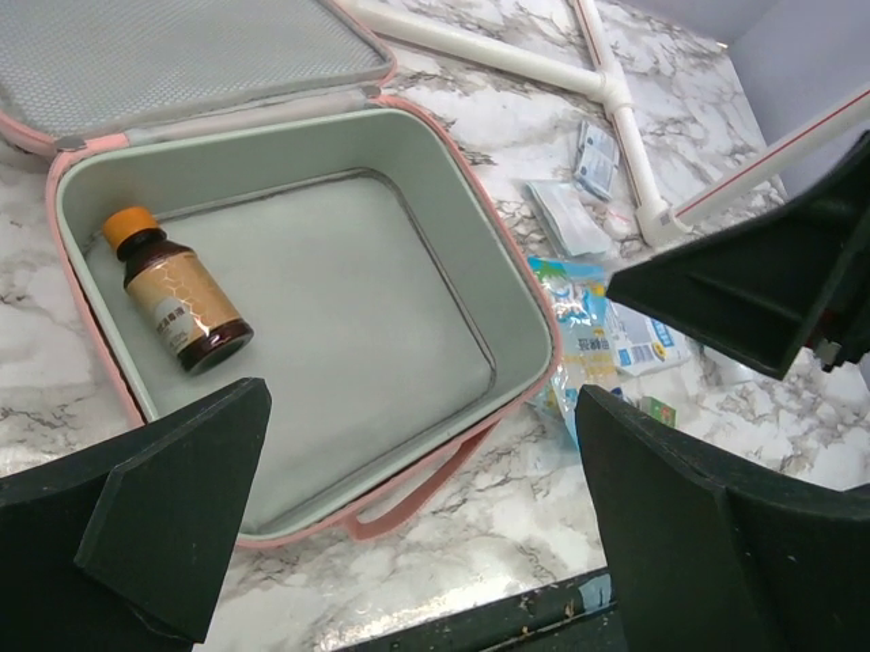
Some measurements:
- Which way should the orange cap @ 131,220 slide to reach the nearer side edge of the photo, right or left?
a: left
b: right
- a
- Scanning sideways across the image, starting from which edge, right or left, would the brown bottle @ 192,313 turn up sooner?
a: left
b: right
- a
